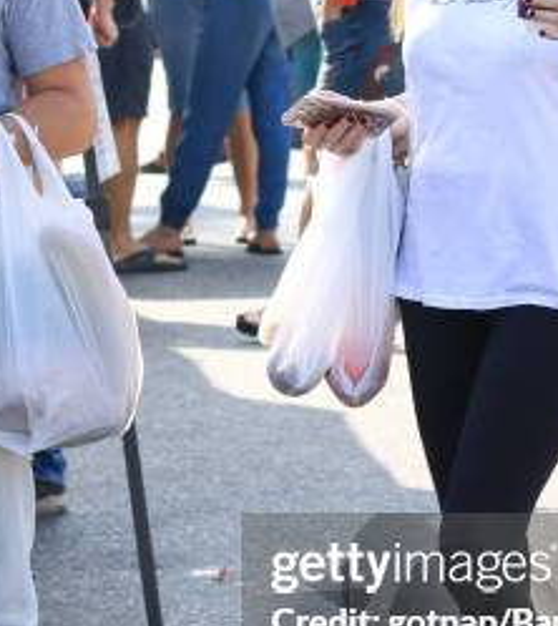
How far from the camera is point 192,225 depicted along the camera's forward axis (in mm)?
14989

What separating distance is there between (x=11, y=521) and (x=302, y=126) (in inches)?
34.4

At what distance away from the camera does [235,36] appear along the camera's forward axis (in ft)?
44.2

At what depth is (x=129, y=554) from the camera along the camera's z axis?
8457 millimetres

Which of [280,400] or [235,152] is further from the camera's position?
[235,152]

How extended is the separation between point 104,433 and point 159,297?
7479 millimetres

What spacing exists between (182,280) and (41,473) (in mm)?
4480

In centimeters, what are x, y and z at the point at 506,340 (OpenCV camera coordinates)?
(37, 5, 524)

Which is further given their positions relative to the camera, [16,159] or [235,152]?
[235,152]

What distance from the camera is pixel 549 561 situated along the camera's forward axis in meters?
8.02

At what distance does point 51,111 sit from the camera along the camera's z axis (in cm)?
533

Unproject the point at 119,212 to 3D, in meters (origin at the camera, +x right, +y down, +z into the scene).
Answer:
(-0.66, -0.42, 13.33)

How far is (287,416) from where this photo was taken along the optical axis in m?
10.3

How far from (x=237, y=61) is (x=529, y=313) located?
8.36 m

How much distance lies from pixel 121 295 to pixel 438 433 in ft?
1.93

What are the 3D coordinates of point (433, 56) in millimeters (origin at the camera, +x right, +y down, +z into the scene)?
(256, -424, 5321)

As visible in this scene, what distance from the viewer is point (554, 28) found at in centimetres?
502

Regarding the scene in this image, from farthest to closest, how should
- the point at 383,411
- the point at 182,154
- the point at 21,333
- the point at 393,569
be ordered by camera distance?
the point at 182,154, the point at 383,411, the point at 393,569, the point at 21,333

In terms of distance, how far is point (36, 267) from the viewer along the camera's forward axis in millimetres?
5233

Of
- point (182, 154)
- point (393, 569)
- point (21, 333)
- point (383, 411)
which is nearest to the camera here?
point (21, 333)

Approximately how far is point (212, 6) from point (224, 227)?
1635 mm

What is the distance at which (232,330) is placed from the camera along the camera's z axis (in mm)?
11969
